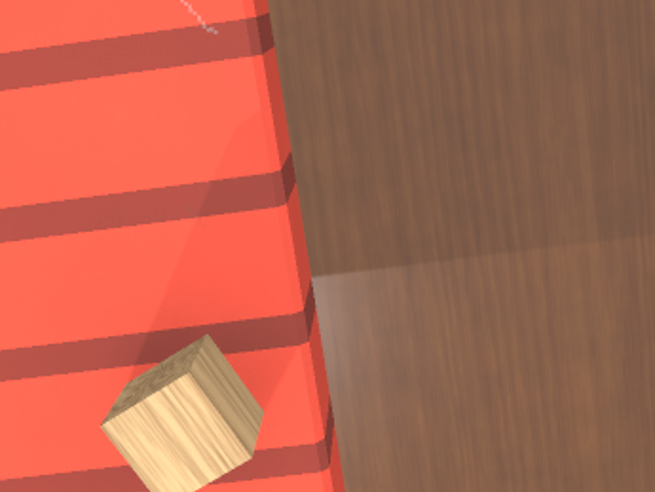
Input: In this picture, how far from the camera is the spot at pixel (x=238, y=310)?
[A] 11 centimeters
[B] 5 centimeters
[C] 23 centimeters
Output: C
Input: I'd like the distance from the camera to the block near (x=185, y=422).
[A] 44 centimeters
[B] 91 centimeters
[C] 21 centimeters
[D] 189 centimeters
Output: C
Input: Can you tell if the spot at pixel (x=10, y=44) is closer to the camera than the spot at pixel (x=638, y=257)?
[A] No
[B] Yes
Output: B
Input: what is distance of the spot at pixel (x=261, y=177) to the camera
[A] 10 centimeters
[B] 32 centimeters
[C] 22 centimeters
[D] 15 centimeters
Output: C
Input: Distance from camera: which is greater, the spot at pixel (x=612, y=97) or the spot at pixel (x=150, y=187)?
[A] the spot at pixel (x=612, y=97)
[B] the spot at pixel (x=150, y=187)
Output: A
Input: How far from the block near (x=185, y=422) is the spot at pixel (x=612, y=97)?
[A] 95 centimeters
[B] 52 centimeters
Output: A
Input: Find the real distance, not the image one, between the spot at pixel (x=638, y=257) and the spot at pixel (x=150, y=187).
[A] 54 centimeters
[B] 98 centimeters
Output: B
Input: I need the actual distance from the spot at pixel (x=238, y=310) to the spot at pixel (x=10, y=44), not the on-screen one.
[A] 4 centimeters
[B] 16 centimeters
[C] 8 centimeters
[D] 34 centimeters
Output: C
